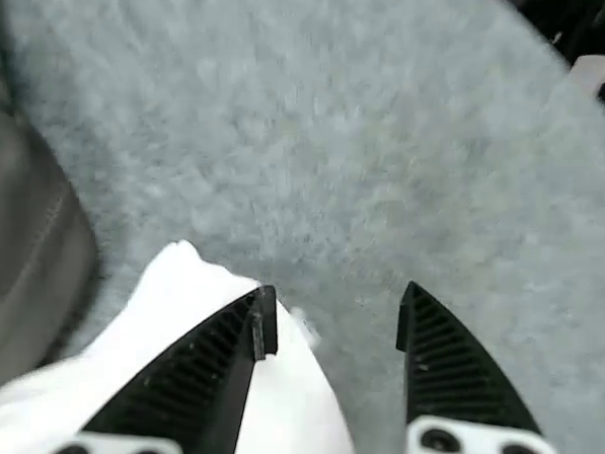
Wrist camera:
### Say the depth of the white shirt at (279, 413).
Estimated at 17.0 cm.

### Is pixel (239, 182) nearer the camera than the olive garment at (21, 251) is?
no

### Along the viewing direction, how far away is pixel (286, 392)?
That's 17.1 cm.

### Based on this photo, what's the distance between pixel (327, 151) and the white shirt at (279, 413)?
I'd say 10.1 cm.

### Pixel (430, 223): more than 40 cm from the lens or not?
no

